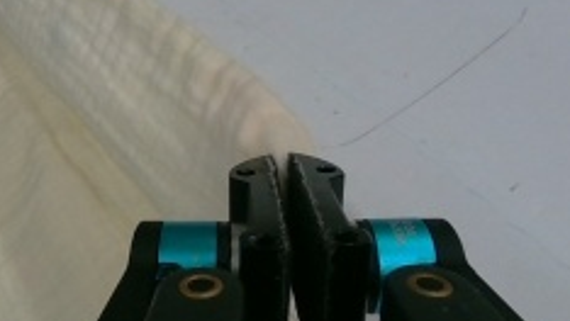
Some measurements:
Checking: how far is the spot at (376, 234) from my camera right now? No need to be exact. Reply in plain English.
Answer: Roughly 83 millimeters from the viewpoint.
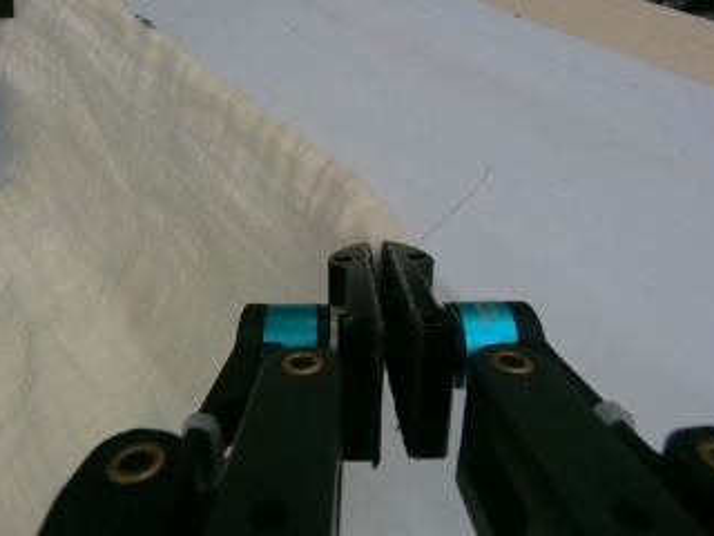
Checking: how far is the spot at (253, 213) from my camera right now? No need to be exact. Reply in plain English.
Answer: Roughly 187 millimeters from the viewpoint.
